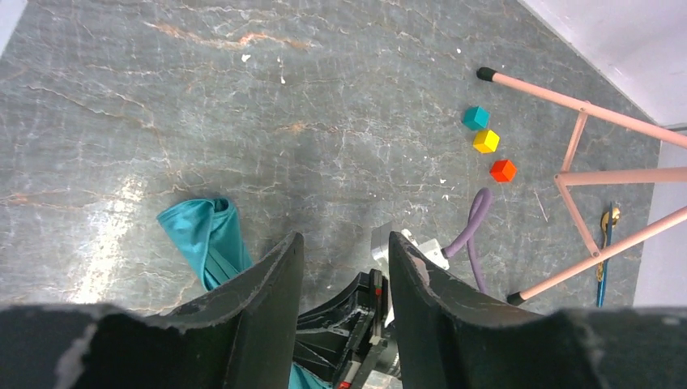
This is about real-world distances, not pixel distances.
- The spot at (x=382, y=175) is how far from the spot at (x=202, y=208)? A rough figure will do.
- Looks like 23 centimetres.
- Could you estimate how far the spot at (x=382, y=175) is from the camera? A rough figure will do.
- Looks like 47 centimetres.
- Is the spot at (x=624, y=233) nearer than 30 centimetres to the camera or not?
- nope
